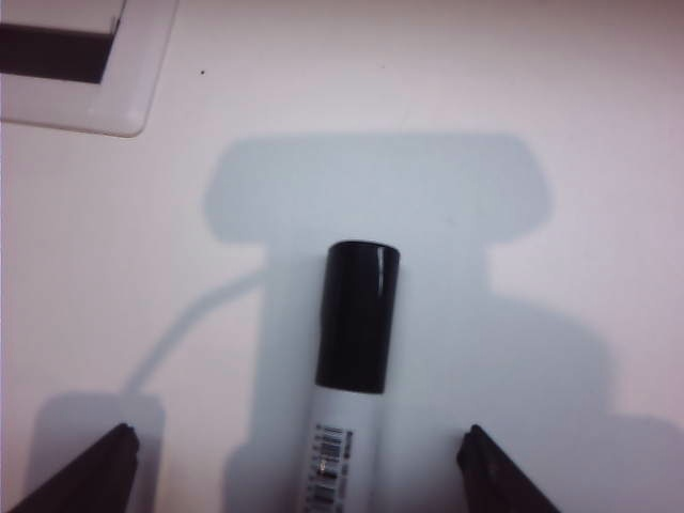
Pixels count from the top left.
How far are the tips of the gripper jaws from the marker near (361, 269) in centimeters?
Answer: Around 3.7 cm.
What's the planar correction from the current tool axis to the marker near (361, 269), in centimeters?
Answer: Right by 1.1 cm / up by 2.5 cm.
